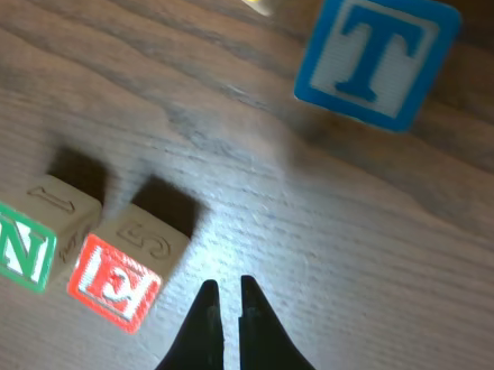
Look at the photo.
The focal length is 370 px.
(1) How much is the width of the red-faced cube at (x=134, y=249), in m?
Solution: I'd estimate 0.030 meters.
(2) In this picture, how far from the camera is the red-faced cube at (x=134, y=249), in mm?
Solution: It's about 126 millimeters away.
